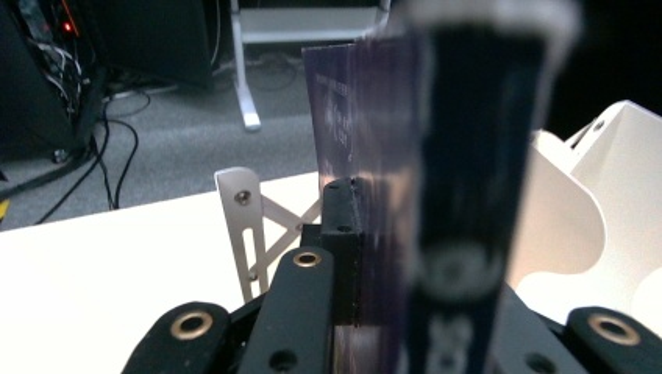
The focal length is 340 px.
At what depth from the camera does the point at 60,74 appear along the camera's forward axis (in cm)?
129.4

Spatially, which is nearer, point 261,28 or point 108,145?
point 108,145

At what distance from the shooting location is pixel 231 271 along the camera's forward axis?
329 millimetres

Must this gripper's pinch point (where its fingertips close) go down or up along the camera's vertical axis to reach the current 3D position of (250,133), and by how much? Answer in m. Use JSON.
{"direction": "up", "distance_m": 0.252}

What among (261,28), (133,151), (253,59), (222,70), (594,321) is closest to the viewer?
(594,321)

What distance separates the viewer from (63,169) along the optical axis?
4.053 ft

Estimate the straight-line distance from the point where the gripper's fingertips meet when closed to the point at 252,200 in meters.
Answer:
0.105

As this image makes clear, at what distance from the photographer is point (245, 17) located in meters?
1.551

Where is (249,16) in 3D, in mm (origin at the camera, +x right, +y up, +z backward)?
(-378, 789, -1550)

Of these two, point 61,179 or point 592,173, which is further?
point 61,179

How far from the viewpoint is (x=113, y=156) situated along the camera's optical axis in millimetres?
1341

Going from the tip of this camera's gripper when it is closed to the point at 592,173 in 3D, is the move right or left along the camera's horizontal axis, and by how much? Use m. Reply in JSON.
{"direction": "right", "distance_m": 0.242}

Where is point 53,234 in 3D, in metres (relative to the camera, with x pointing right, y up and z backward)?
(-0.281, -0.048, -0.340)

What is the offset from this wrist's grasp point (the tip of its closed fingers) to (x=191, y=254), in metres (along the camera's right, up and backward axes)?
(-0.150, -0.060, -0.225)

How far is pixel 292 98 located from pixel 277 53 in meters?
0.528

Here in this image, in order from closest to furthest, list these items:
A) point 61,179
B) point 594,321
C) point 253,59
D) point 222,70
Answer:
point 594,321
point 61,179
point 222,70
point 253,59

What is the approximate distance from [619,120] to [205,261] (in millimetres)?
401

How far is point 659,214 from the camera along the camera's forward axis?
0.283 metres

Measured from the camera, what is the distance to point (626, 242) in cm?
31.0

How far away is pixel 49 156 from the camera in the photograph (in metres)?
1.255

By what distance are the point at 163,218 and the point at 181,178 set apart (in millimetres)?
1005

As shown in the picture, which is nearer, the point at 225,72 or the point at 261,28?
the point at 261,28

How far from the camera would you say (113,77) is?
1.708m

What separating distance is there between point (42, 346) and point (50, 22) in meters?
1.634

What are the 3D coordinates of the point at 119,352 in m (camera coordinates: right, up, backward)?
(-0.170, -0.133, -0.270)

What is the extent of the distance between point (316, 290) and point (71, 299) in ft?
1.088

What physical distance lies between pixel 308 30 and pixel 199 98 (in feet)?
2.098
